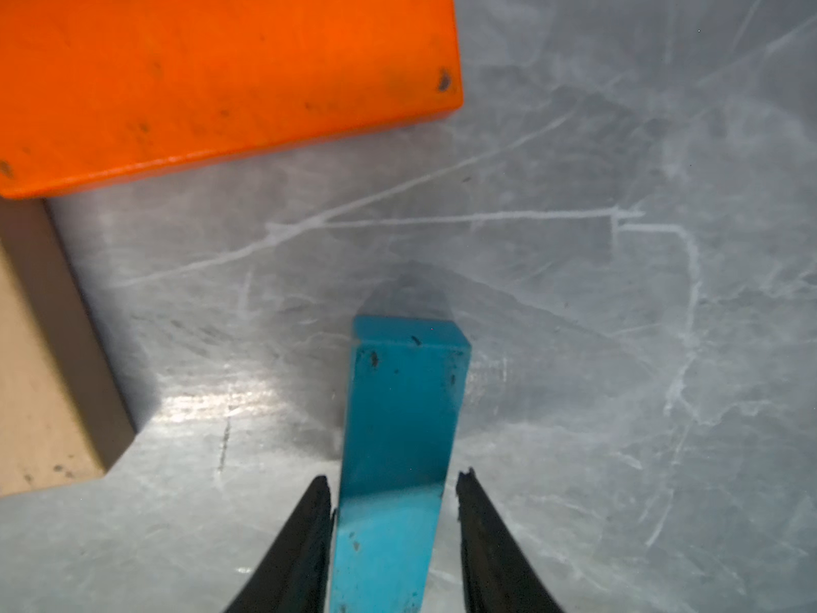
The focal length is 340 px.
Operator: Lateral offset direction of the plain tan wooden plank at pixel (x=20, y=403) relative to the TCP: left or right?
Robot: Left.
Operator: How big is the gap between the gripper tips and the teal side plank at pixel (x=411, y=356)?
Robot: Around 1.7 inches.
